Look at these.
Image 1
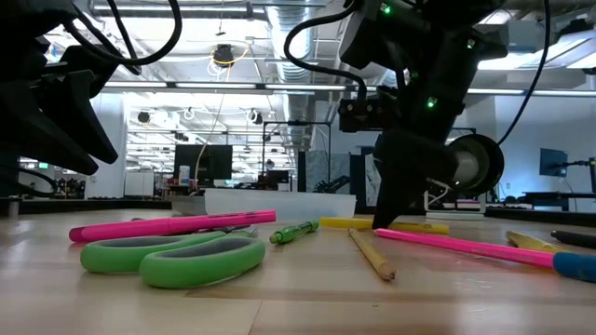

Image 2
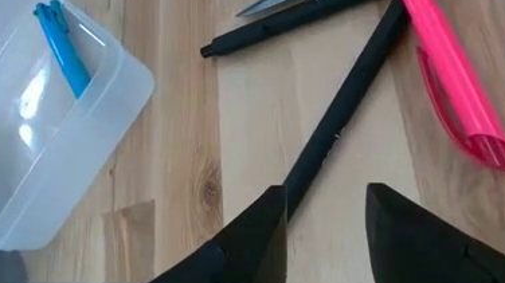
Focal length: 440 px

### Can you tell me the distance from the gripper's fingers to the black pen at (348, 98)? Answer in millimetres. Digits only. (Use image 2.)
72

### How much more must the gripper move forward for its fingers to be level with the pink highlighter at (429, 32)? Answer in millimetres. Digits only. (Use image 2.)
62

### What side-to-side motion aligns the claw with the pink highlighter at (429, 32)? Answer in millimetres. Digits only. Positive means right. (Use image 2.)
39

